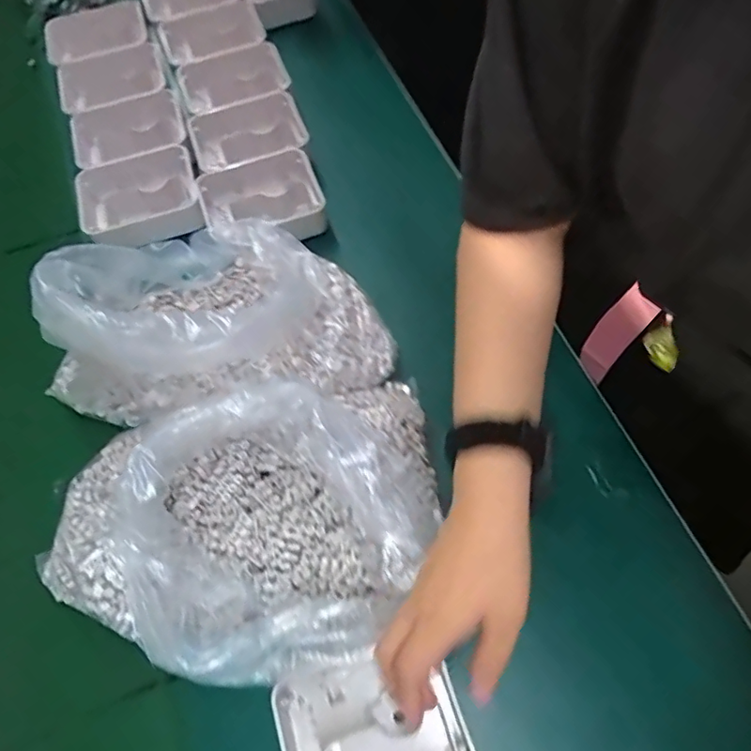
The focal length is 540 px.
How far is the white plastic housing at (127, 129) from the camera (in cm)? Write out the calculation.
Edge pixels: (72, 145), (181, 115)
Physical span: about 13.4 cm
Apparent span = sqrt((181 - 72)^2 + (145 - 115)^2) = 113 px
Depth = focal length * physical span / apparent span = 540 * 13.4 / 113 = 64.0 cm
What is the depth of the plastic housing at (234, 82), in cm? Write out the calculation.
Edge pixels: (181, 94), (283, 64)
Physical span: about 13.1 cm
Apparent span = sqrt((283 - 181)^2 + (94 - 64)^2) = 106 px
Depth = focal length * physical span / apparent span = 540 * 13.1 / 106 = 66.7 cm
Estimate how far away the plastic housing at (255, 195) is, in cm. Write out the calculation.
Edge pixels: (200, 197), (324, 197)
Physical span: about 13.8 cm
Apparent span = 324 - 200 = 124 px
Depth = focal length * physical span / apparent span = 540 * 13.8 / 124 = 60.1 cm
